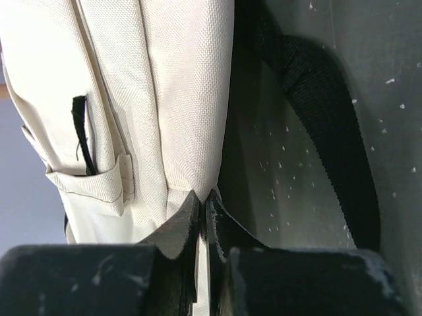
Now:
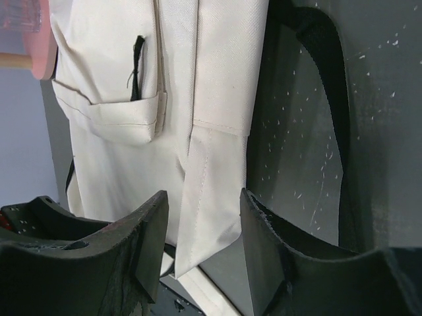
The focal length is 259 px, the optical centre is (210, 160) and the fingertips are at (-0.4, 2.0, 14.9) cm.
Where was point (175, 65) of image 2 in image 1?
[131, 123]
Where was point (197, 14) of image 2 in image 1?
[148, 56]
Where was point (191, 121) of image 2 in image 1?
[164, 185]
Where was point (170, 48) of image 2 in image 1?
[122, 102]
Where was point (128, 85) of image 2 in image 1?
[79, 157]
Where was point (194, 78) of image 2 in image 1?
[158, 136]
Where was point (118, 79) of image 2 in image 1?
[71, 143]
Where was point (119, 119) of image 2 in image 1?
[83, 191]
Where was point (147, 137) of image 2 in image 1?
[115, 214]
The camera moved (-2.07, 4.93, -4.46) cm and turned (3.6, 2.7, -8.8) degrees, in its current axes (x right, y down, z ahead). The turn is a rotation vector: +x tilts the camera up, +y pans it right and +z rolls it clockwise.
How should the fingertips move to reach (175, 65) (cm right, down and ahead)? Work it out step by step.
In image 1: (131, 123)
Lens distortion: small
Without the rotation = (131, 123) rotated by (-3.6, -2.7, 8.8) degrees = (124, 126)
Shift in y = 126 - 65 = 61 px
Pixels from centre = 126 - 160 = -34 px
Depth = (focal length × move down - pixels from centre × move ahead) / shift = (259 × 4.93 - (-34) × (-4.46)) / 61 = (1276.87 - 151.64) / 61 = 1125.23 / 61 = 18.4 cm
Right of the camera = (x - centre x) × depth / focal length = (175 - 210) × 18.4 / 259 = -2.5 cm
Down from the camera = (y - centre y) × depth / focal length = (65 - 160) × 18.4 / 259 = -6.7 cm
From the fingertips = (right, down, depth) - fingertips = (-2.5, -6.7, 18.4) - (-0.4, 2.0, 14.9) = (-2.1, -8.7, 3.5) cm
Between the fingers? no
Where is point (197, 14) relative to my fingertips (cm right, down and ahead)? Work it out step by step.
In image 1: (148, 56)
Lens distortion: small
Without the rotation = (148, 56) rotated by (-3.6, -2.7, 8.8) degrees = (152, 64)
Shift in y = 64 - 14 = 50 px
Pixels from centre = 64 - 160 = -96 px
Depth = (focal length × move down - pixels from centre × move ahead) / shift = (259 × 4.93 - (-96) × (-4.46)) / 50 = (1276.87 - 428.16) / 50 = 848.71 / 50 = 17.0 cm
Right of the camera = (x - centre x) × depth / focal length = (197 - 210) × 17.0 / 259 = -0.9 cm
Down from the camera = (y - centre y) × depth / focal length = (14 - 160) × 17.0 / 259 = -9.6 cm
From the fingertips = (right, down, depth) - fingertips = (-0.9, -9.6, 17.0) - (-0.4, 2.0, 14.9) = (-0.5, -11.6, 2.1) cm
Between the fingers? no
